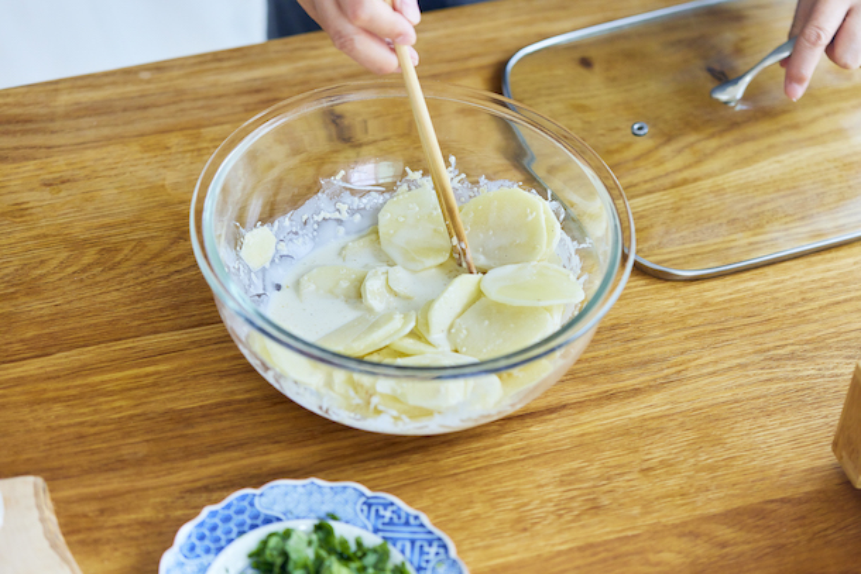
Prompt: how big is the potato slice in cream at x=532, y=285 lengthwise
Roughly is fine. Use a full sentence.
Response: The longest visible dimension of the potato slice in cream at x=532, y=285 is 6 cm.

